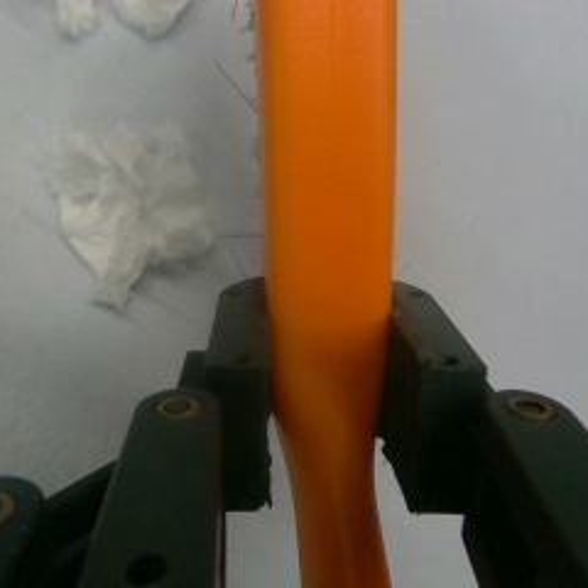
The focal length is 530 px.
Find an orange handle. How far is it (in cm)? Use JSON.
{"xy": [327, 246], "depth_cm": 8.5}
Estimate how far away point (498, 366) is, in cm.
18.4
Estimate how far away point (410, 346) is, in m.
0.08
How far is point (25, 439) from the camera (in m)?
0.16
